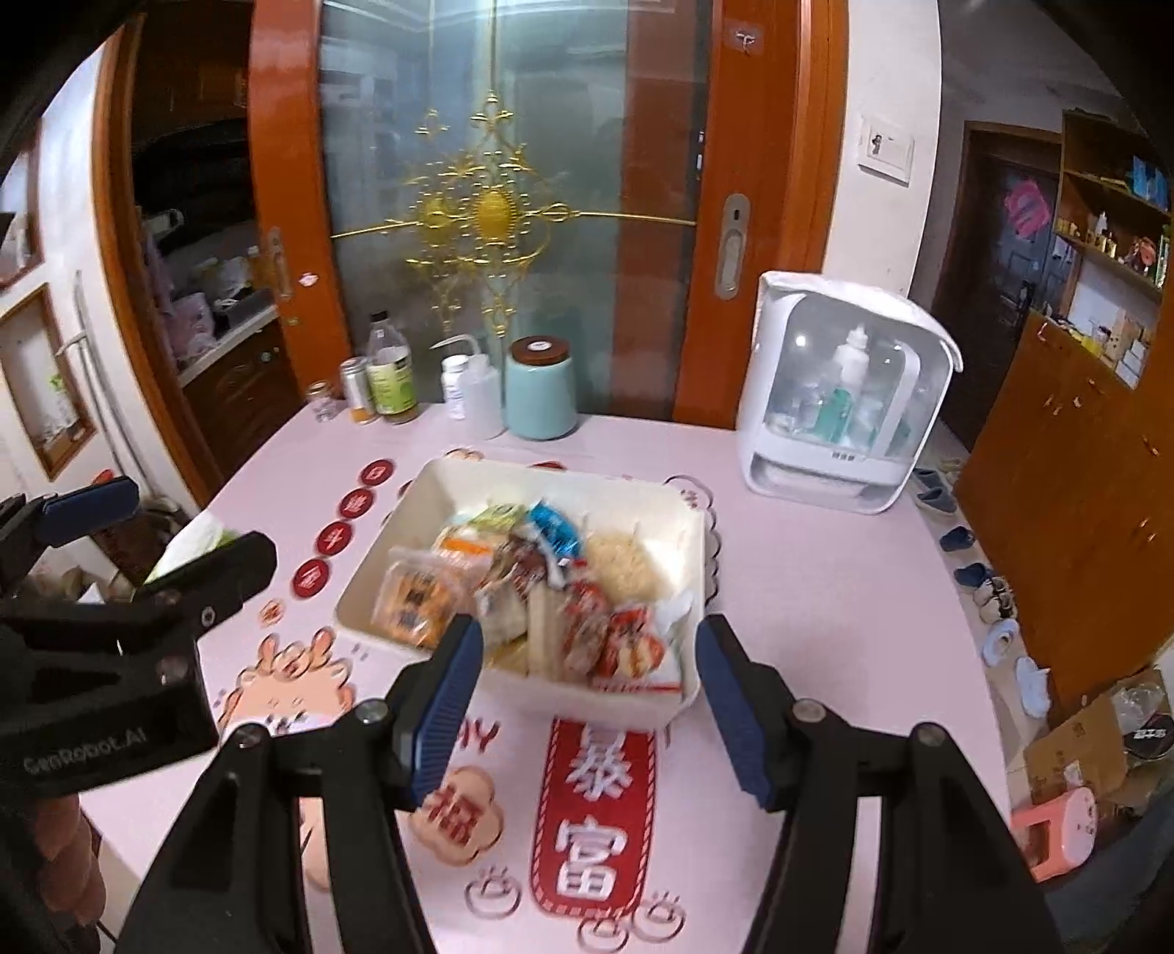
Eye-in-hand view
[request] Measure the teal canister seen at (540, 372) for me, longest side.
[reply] About 155 millimetres
